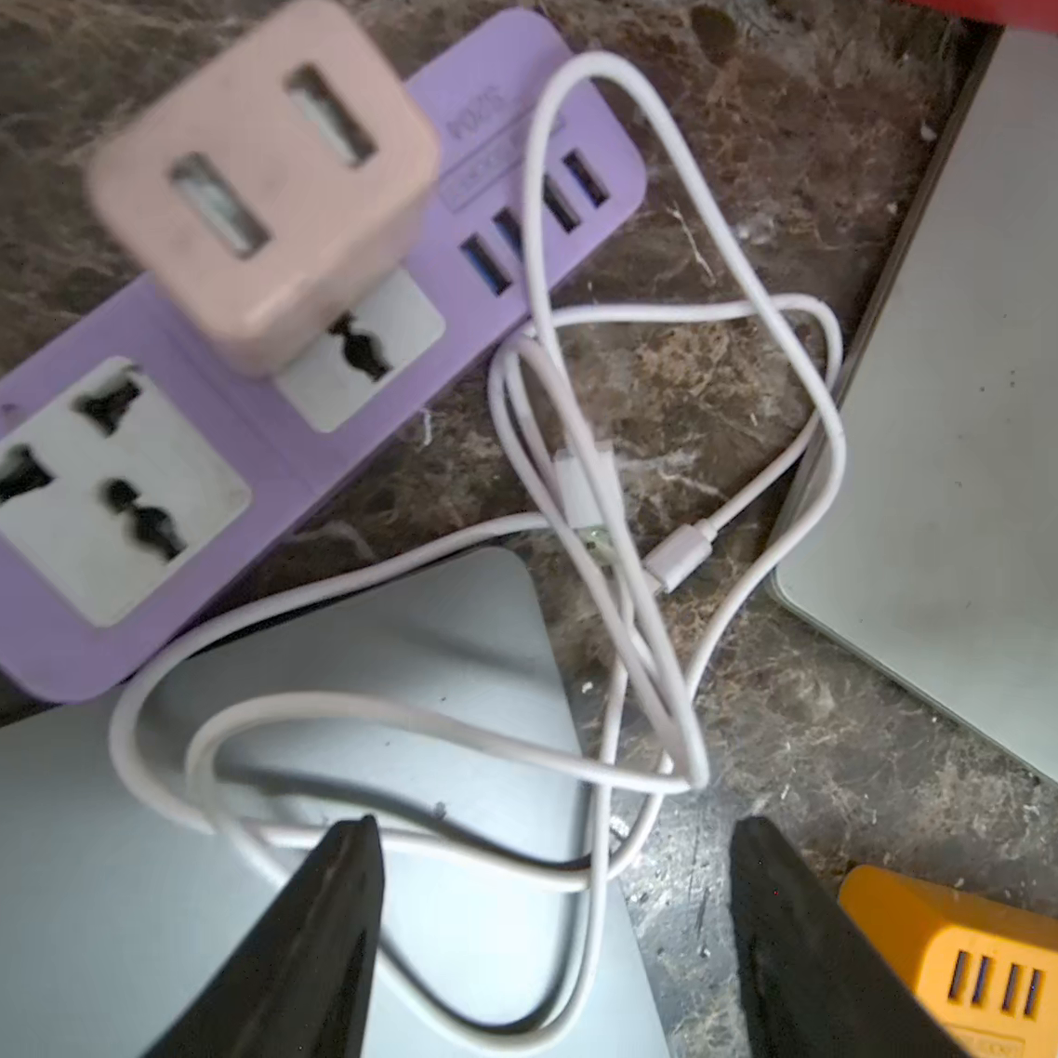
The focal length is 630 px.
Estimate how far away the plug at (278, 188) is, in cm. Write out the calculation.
True span: about 3.9 cm
Opposite edges: (160, 281), (406, 90)
Span in the image = sqrt((406 - 160)^2 + (281 - 90)^2) = 311 px
Distance = focal length * true span / span in the image = 630 * 3.9 / 311 = 7.9 cm
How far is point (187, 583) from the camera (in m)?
0.12
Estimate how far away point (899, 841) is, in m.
0.20
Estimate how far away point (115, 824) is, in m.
0.12
